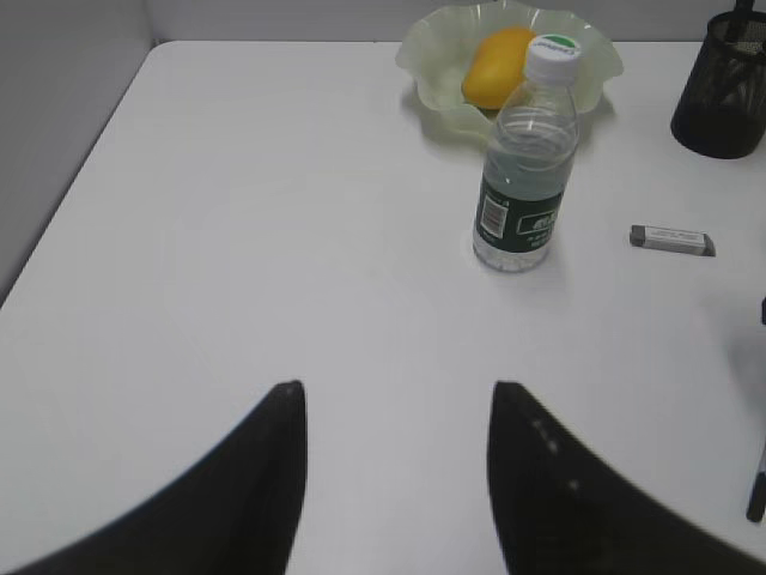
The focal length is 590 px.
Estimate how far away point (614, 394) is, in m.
0.383
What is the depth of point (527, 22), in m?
0.621
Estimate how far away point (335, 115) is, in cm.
59.3
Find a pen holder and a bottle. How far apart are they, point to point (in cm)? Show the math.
Pen holder: at (719, 119), depth ~ 51.3 cm
Bottle: at (533, 143), depth ~ 37.1 cm
Difference in the image plane ~ 20.3 cm
Depth difference = 51.3 - 37.1 = 14.2 cm
Straight-line distance = sqrt(difference in the image plane**2 + depth difference**2) = sqrt(20.3**2 + 14.2**2) = 24.8 cm
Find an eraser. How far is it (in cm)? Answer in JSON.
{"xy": [644, 236], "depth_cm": 46.2}
